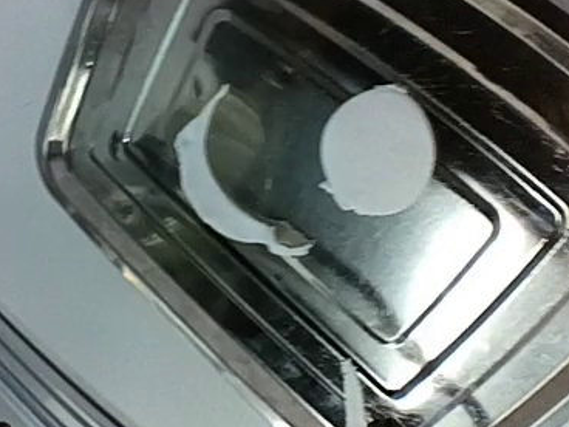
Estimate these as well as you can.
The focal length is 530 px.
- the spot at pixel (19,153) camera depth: 0.37 metres.
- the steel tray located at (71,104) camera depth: 0.33 metres.
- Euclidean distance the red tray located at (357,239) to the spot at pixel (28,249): Not in frame.
